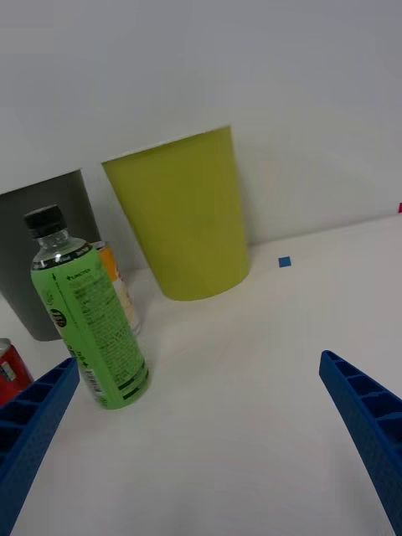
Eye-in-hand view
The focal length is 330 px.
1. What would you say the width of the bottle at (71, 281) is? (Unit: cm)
6.0 centimetres
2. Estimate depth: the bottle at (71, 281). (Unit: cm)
27.9 centimetres
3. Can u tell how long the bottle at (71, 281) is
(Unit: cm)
20.7 centimetres
